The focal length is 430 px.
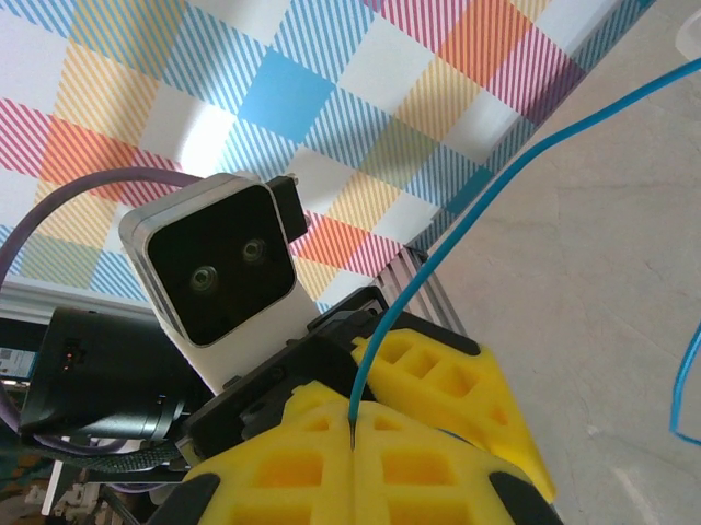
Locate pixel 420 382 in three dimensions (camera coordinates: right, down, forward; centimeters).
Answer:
(2.1, 3.3, 12.0)

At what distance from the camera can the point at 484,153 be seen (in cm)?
63.0

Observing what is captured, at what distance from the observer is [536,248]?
514 millimetres

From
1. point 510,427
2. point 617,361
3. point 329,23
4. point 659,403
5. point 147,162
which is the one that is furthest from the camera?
point 147,162

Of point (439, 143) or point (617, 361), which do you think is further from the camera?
point (439, 143)

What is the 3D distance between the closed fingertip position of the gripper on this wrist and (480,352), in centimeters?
5.1

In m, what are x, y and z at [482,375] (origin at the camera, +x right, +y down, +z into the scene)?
(0.037, 0.030, 0.117)

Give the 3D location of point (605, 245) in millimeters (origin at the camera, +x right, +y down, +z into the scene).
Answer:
(271, -19, 446)

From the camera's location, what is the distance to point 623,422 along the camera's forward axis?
15.37 inches

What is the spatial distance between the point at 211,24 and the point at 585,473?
1.890 ft

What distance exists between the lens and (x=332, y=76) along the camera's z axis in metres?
0.499

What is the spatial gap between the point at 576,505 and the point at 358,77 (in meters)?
0.506

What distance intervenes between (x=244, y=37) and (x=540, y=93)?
1.290 ft

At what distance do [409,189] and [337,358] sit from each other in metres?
0.526

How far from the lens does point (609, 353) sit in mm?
416

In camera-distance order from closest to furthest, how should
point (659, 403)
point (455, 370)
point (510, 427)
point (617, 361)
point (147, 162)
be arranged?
1. point (510, 427)
2. point (455, 370)
3. point (659, 403)
4. point (617, 361)
5. point (147, 162)

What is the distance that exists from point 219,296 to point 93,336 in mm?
83

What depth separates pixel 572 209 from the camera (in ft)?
1.598

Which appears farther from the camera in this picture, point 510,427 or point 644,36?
point 644,36

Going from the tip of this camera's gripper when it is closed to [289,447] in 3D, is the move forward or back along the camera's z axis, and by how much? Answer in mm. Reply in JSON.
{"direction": "back", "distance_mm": 21}

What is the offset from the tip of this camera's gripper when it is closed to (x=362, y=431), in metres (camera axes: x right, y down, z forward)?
(0.001, -0.005, -0.017)

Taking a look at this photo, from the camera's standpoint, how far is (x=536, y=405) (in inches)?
18.31

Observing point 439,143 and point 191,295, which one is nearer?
point 191,295

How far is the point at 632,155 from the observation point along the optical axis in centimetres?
44.5

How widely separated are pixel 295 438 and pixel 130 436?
151 millimetres

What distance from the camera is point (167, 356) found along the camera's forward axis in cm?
19.5

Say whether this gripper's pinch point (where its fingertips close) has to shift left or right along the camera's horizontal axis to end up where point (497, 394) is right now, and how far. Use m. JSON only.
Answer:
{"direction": "right", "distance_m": 0.038}
